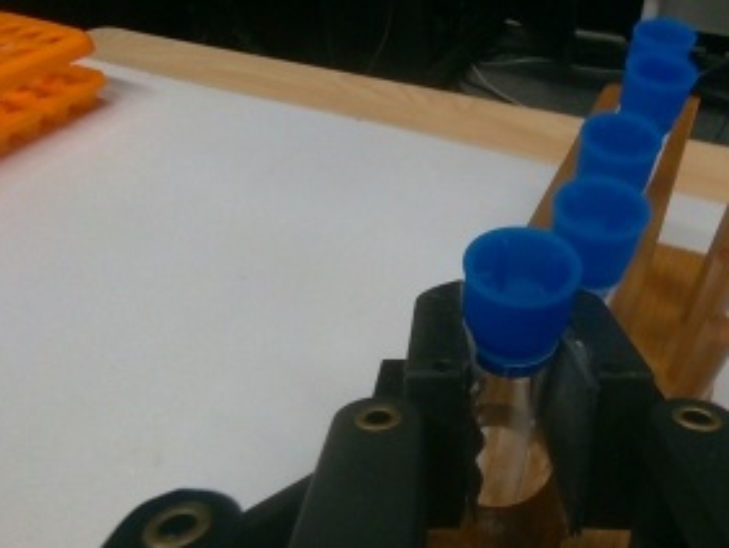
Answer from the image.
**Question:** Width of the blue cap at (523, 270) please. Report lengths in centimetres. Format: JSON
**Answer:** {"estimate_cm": 1.5}

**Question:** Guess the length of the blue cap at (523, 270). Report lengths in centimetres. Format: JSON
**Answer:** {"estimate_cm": 2.2}

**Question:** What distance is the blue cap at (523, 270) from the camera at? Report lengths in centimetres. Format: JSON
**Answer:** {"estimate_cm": 8.4}

